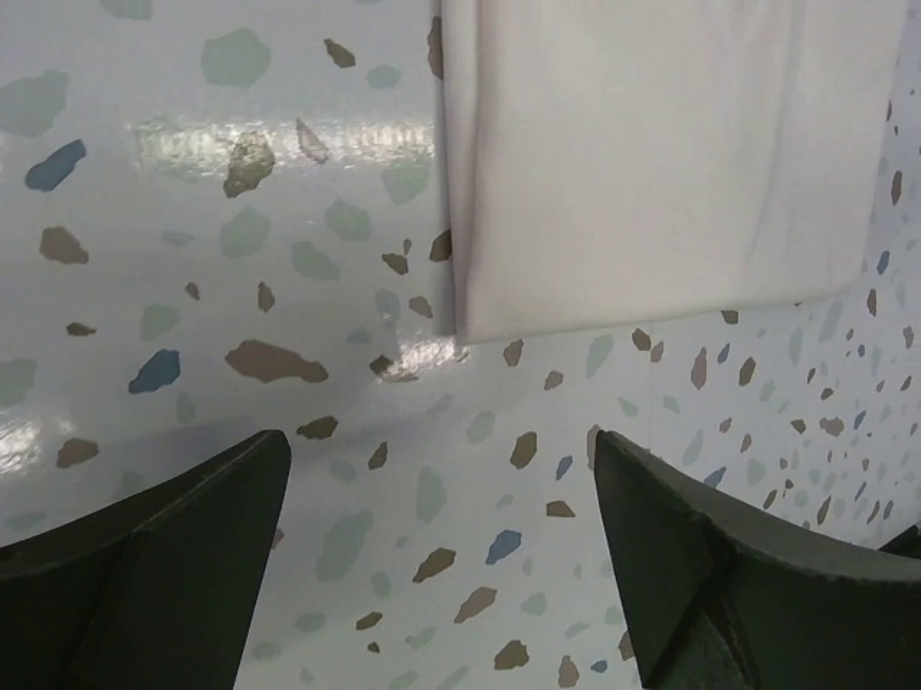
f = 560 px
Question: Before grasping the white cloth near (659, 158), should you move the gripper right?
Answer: Yes.

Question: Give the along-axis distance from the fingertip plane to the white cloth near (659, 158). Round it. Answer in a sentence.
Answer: Projected onto the approach axis, the distance from the fingertips to the white cloth near (659, 158) comes to 5 inches.

